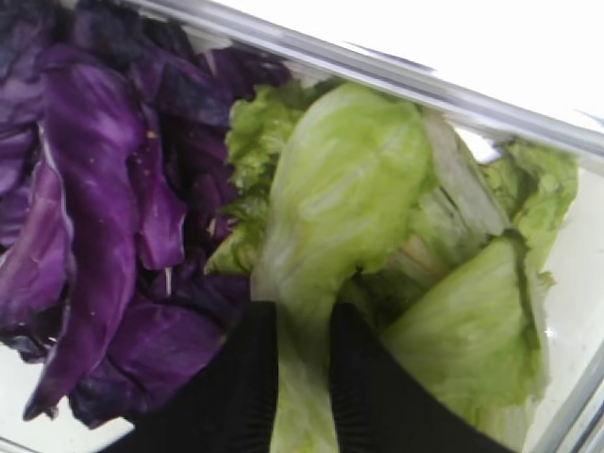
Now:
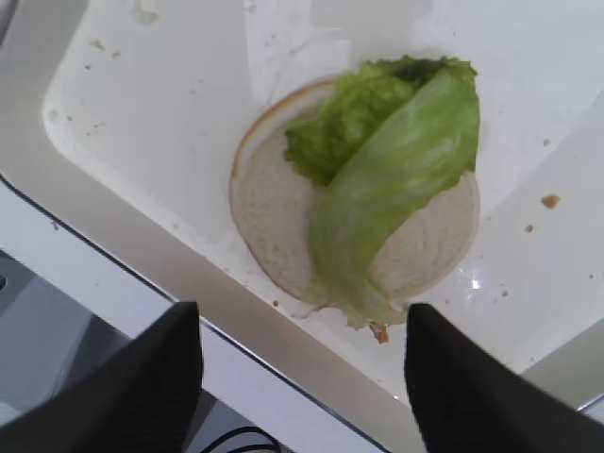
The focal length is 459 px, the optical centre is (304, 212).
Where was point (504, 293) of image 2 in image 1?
out of view
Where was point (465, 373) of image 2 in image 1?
on the gripper
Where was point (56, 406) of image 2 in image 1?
on the gripper
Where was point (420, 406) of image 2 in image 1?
on the gripper
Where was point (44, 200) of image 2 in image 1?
out of view
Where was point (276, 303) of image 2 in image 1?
out of view
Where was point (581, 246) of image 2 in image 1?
out of view
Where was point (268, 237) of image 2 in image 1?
out of view
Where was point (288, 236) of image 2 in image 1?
out of view
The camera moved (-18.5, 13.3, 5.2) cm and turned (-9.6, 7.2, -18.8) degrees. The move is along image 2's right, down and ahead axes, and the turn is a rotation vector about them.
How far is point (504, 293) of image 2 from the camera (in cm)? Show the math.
Match in image 1: out of view, so can't triangulate
Estimated depth ≈ 19.6 cm
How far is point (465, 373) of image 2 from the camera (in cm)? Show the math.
Match in image 1: it moves with the camera, so can't triangulate
Estimated depth ≈ 8.3 cm
